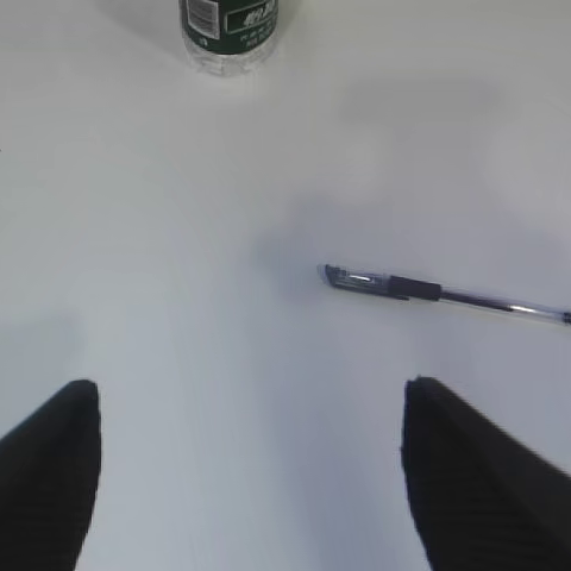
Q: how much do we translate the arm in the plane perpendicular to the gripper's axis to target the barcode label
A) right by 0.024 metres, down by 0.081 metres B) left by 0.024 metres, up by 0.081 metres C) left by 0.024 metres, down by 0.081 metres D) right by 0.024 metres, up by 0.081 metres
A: B
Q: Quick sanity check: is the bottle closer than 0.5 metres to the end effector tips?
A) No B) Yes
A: B
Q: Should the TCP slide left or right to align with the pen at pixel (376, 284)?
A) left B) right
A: B
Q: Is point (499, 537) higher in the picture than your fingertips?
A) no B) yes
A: A
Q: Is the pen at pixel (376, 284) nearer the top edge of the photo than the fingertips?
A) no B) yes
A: B
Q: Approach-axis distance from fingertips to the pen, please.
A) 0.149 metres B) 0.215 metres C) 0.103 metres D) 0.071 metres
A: B
